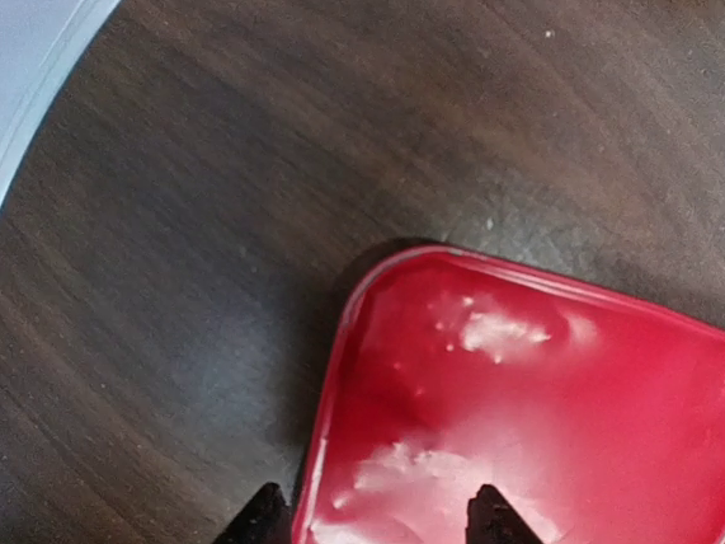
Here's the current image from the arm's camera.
Question: Depth of pixel (462,137) from the viewer?
Answer: 10.6 cm

Question: Say the depth of pixel (554,512).
Answer: 11.6 cm

Question: Does pixel (57,266) lie beyond 6 cm of the camera? Write 1 for yes and 0 for no.
Answer: 1

Question: In this picture, how far from the camera is pixel (264,477)?
Answer: 11.5 cm

Question: how far between pixel (264,477) and pixel (462,137)
Answer: 11.1 cm

